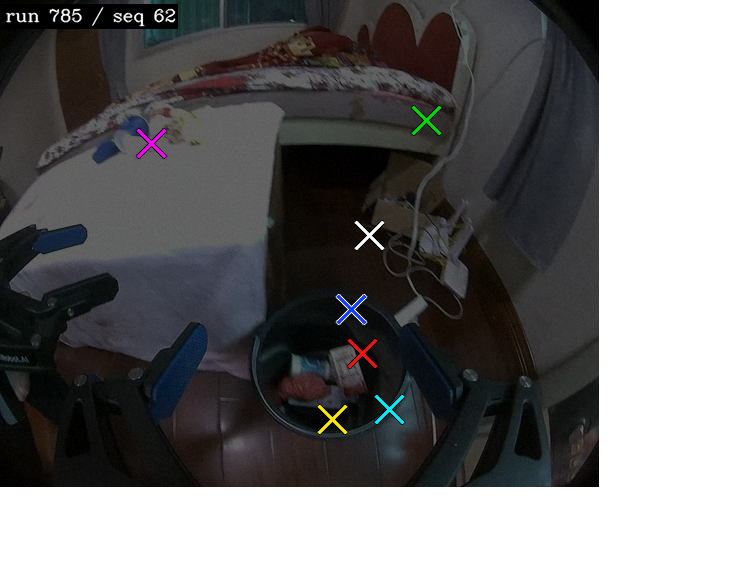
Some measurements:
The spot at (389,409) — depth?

25.1 centimeters from the camera.

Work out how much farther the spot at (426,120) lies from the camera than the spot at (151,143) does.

Close to 34.9 centimeters.

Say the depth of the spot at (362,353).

The spot at (362,353) sits about 45.0 centimeters away.

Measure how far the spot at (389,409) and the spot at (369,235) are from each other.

Around 65.6 centimeters, point to point.

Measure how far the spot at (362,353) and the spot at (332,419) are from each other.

Best guess: 16.7 centimeters.

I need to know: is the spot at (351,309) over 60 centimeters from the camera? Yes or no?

No

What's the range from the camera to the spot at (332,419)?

About 41.1 centimeters from the camera.

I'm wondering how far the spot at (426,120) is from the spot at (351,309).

About 78.1 centimeters, straight-line.

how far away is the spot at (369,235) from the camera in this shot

It's 82.5 centimeters away.

